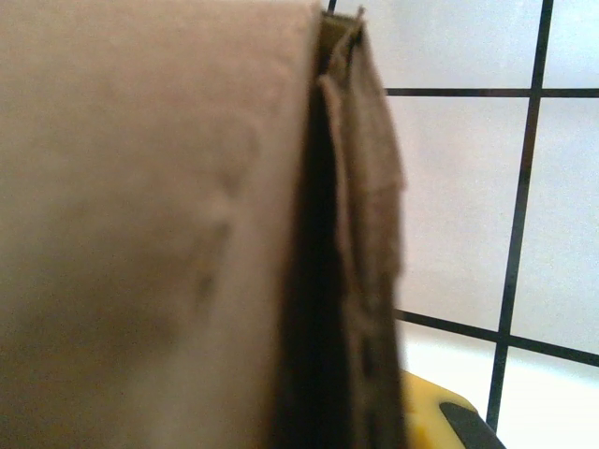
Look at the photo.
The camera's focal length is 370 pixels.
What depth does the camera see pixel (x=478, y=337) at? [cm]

about 13.9 cm

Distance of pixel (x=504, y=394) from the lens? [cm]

about 13.2 cm

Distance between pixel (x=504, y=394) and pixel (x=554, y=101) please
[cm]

about 11.6 cm

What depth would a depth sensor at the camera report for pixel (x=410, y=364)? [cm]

about 14.6 cm

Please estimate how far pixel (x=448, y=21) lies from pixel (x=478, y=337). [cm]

about 14.1 cm

